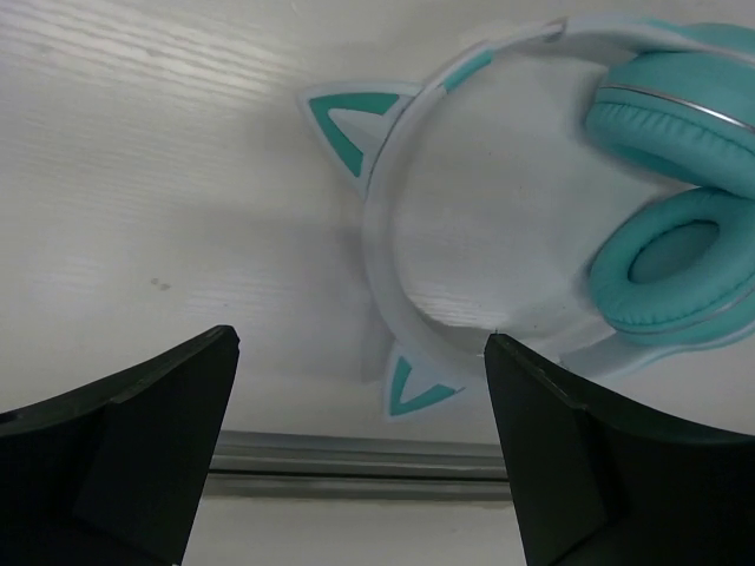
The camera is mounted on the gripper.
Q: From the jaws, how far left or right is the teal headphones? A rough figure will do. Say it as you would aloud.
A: Right by six inches
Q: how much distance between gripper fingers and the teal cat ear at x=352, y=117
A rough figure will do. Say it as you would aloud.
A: Four inches
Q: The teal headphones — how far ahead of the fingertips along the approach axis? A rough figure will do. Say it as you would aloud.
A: Two inches
